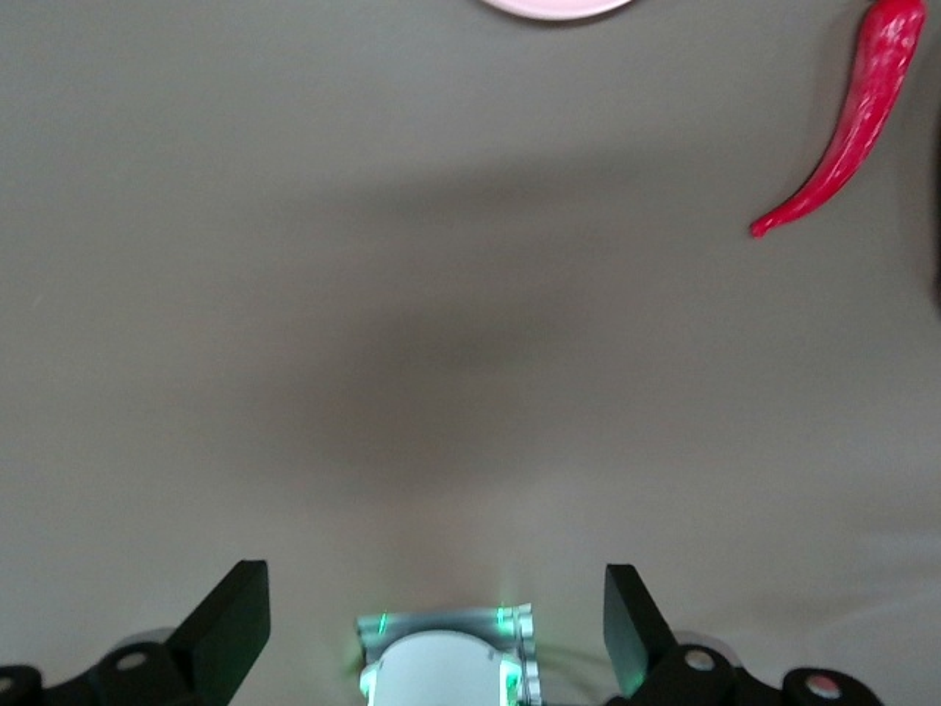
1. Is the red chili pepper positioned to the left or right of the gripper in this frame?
right
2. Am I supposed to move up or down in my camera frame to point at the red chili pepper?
up
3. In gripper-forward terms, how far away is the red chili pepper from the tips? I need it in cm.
19.7
